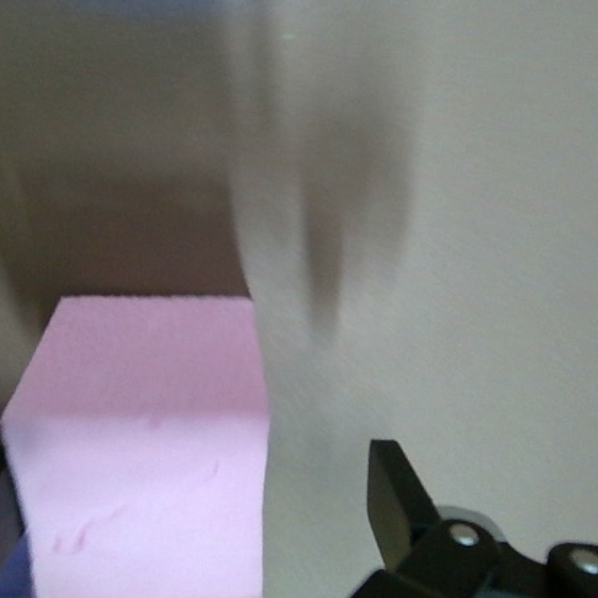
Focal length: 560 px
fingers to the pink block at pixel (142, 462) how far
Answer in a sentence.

The straight-line distance between the gripper tips and the pink block at pixel (142, 462) is 1.7 inches.

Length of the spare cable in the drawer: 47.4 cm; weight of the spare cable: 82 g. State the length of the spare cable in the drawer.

The spare cable in the drawer is 47.4 cm long.

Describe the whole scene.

A pink block with a soft, foam-like look is at the lower left, against a plain pale surface. Part of a black gripper with metal screws shows at the lower right. Blurry brownish shadows or reflections fill the upper left.

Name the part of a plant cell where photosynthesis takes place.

Photosynthesis takes place in the chloroplasts.

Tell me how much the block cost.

I can't tell what the block cost from the photo.

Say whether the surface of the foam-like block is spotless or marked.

It is marked, with a few faint scuffs or scratches on its surface.

